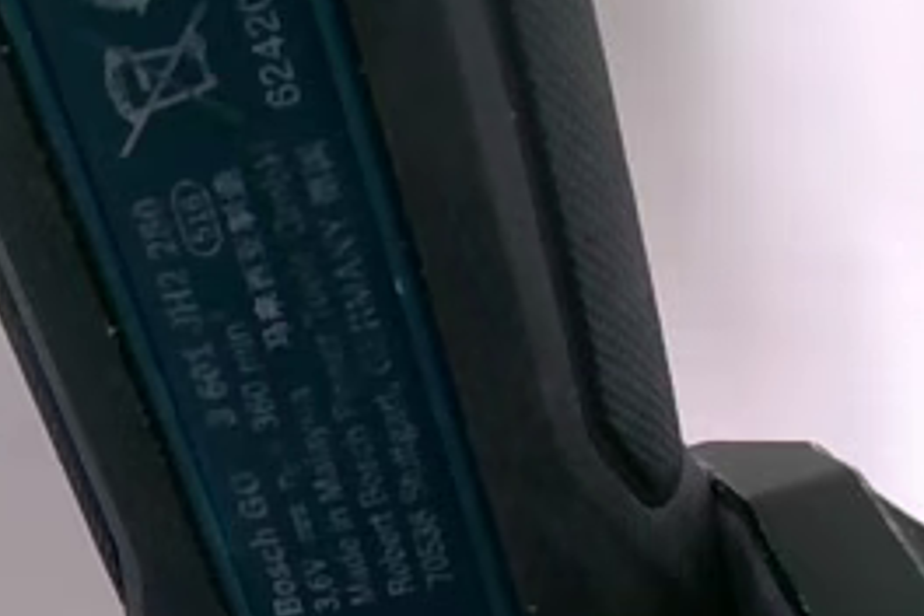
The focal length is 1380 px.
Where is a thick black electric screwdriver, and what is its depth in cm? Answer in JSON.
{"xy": [285, 162], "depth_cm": 6.0}
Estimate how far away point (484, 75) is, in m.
0.06
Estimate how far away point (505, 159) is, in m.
0.06
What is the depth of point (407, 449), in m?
0.07
